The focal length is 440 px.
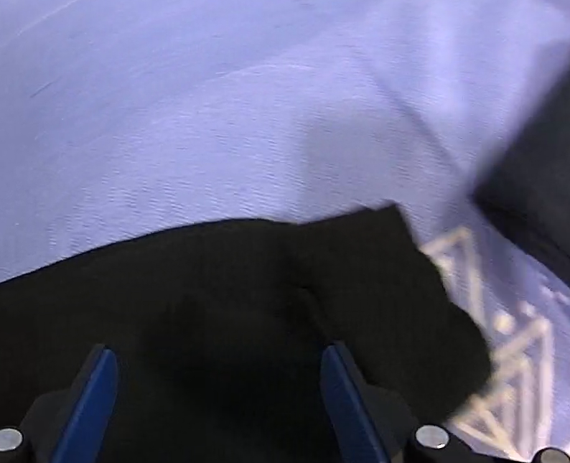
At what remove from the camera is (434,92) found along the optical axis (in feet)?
0.71

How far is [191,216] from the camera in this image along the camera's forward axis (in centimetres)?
20.1

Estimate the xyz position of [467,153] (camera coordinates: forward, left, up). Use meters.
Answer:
(0.201, -0.090, 0.038)

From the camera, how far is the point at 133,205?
206 millimetres

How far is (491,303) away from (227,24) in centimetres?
21.0

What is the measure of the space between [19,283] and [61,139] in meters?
0.09

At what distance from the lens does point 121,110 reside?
22.9cm

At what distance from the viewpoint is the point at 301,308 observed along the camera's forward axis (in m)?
0.16

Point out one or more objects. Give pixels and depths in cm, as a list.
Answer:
- purple patterned sheet [193,24]: 24.9 cm
- pants [181,431]: 14.8 cm

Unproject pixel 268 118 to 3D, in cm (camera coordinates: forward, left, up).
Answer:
(21.8, 0.8, 5.6)

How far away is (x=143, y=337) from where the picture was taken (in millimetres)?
166

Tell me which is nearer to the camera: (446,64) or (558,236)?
(558,236)

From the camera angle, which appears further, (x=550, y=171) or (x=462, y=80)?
(x=462, y=80)

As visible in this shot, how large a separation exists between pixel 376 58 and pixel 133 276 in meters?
0.17

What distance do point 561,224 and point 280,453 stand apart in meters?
0.14

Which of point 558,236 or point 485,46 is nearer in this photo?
point 558,236

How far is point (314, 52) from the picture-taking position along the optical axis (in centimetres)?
23.2

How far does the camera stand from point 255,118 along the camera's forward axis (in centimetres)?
21.8
